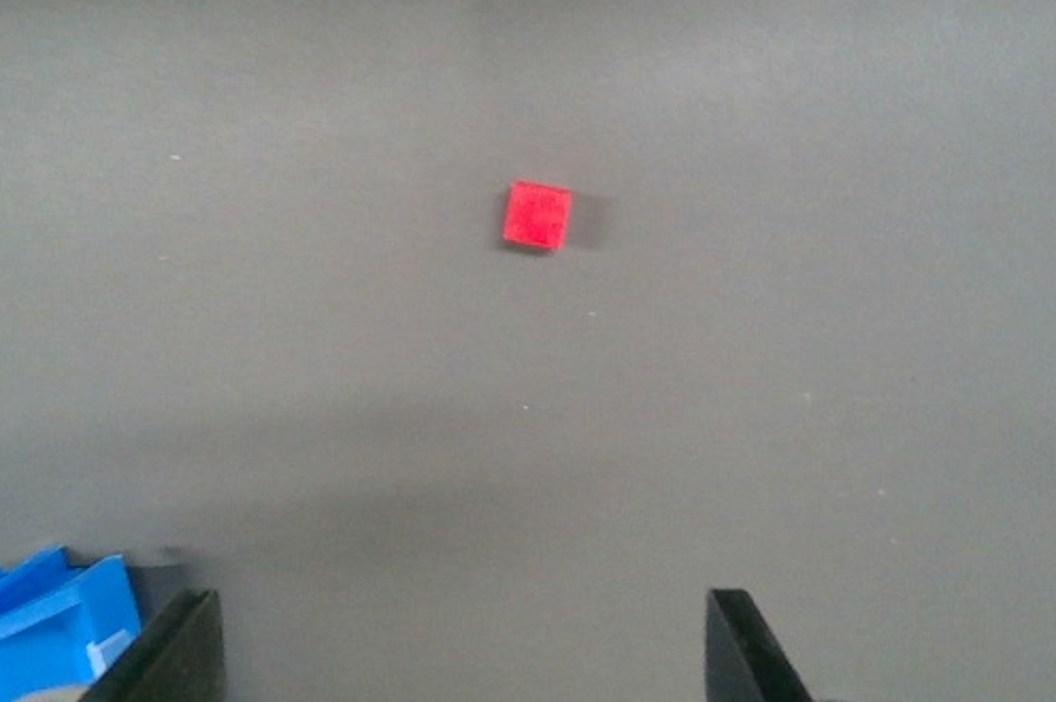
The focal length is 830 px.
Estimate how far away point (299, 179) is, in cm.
54.9
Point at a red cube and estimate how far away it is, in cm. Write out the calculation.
Position in the image: (541, 209)
Edge pixels: (507, 210), (567, 221)
Apparent span = √((567 - 507)² + (221 - 210)²) = 61 px
Actual span ≈ 3.9 cm
Depth = focal length × actual span / apparent span = 830 × 3.9 / 61 = 53.1 cm
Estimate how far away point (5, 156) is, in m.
0.565
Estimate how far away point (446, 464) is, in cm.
57.8
